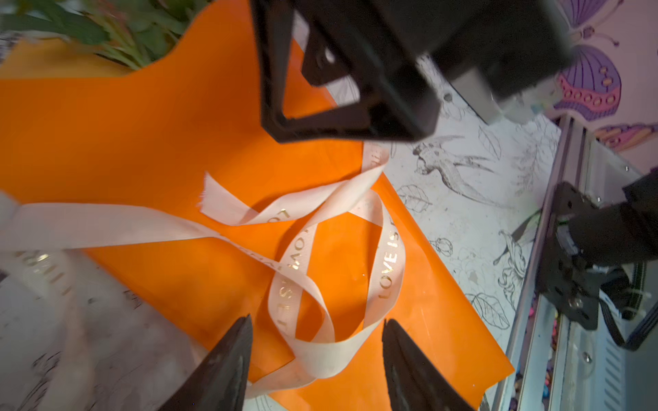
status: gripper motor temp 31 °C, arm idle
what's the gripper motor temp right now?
31 °C

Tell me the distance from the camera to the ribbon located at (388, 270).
The camera is 18.0cm from the ribbon located at (388, 270).

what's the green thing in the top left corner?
green leaves

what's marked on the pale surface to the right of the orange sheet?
It has line drawings of leaves and a bird on it.

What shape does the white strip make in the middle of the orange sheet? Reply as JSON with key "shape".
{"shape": "loop"}

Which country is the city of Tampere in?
Tampere is in Finland.

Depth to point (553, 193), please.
About 34.8cm.

